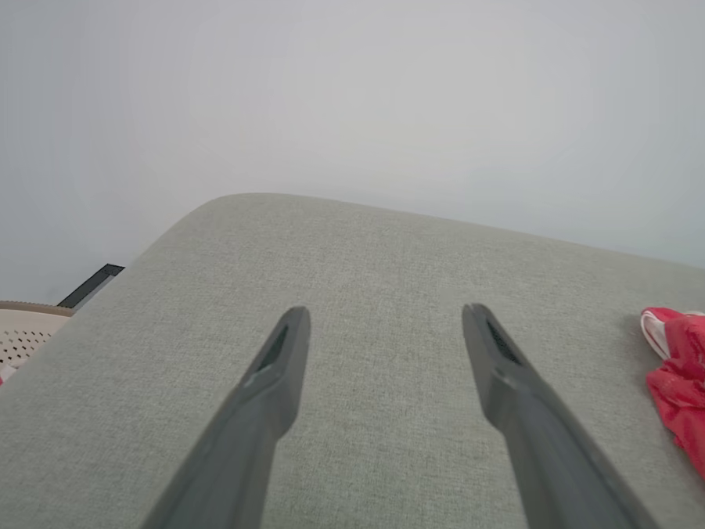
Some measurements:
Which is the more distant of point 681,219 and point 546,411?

Point 681,219

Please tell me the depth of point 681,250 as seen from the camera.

592 mm

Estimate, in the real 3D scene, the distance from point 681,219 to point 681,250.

65 mm

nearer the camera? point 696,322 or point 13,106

Point 696,322

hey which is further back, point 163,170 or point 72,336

Point 163,170

